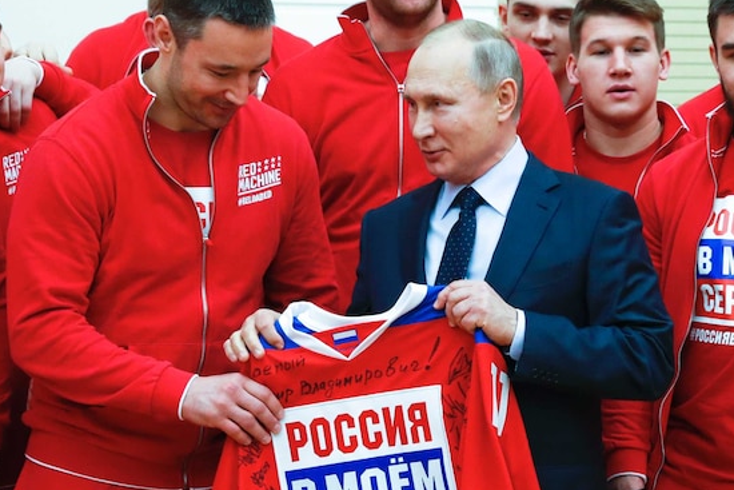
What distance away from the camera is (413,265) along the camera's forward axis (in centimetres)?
346

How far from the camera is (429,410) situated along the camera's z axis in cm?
324

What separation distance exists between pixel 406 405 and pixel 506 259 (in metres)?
0.43

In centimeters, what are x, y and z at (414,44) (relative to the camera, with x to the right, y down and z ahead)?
(15, -63, 424)

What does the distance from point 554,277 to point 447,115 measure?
48 centimetres

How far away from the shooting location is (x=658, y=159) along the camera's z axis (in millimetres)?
4422

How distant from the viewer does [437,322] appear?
10.6ft

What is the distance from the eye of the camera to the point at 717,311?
3.70 m

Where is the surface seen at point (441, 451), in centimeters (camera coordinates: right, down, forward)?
(18, 50, 324)

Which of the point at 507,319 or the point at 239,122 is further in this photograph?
the point at 239,122

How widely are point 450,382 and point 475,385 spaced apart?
126mm

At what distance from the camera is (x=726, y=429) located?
12.0ft

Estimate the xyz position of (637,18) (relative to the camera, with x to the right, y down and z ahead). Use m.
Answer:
(0.91, -0.76, 4.53)

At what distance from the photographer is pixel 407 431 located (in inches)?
128

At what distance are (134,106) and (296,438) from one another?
978mm

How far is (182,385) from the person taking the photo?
129 inches

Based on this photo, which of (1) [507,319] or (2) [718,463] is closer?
(1) [507,319]

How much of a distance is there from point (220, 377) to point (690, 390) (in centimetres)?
133

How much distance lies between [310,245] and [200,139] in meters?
0.45

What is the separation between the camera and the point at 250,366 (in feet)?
10.8
